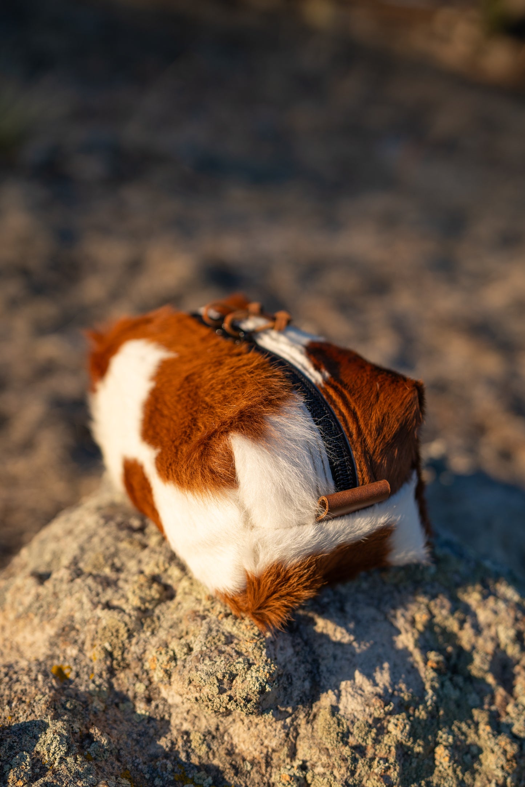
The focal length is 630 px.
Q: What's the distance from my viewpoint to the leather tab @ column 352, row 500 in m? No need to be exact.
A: 0.29 m.
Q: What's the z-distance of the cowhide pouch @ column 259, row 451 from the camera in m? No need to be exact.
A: 0.28 m, roughly.
